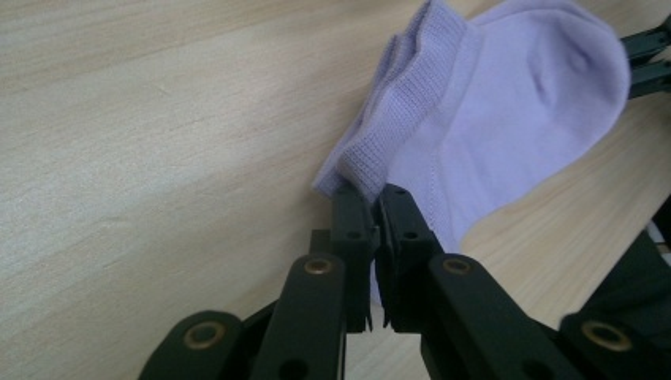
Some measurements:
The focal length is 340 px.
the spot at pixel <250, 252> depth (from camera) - 115 mm
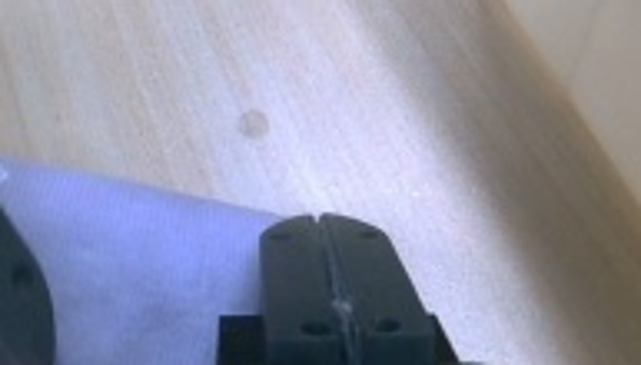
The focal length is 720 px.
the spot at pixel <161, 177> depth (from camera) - 137 mm
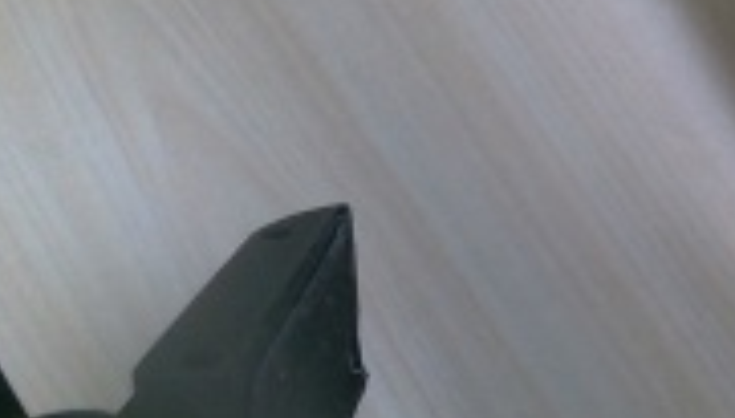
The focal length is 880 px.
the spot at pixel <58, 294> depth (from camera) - 226 mm
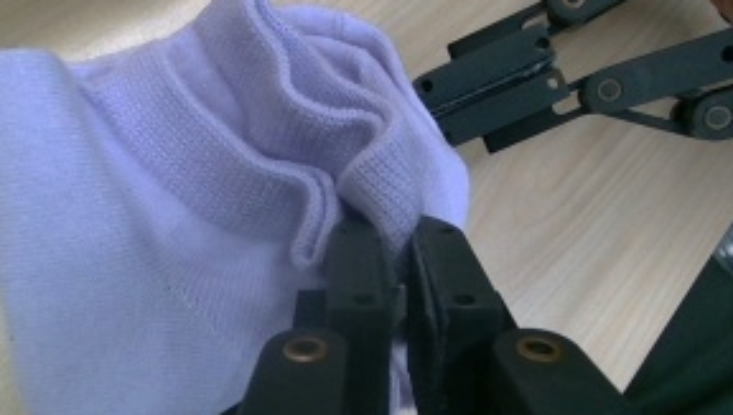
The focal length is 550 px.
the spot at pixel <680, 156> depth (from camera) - 212 mm
